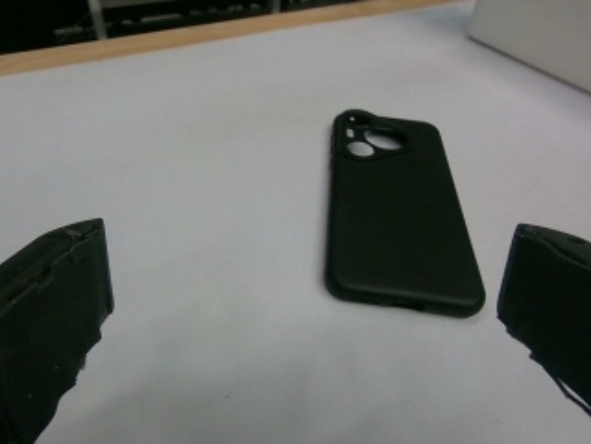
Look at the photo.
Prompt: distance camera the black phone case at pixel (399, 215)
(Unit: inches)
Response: About 9.0 in from the camera.

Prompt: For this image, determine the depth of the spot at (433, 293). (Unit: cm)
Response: The spot at (433, 293) sits about 19.2 cm away.

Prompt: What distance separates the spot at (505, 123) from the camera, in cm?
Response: I'd say 33.1 cm.

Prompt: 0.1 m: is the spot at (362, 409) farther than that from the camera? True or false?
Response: true

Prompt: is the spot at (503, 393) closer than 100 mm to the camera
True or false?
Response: false

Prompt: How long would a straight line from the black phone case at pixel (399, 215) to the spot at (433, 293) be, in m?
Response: roughly 0.052 m

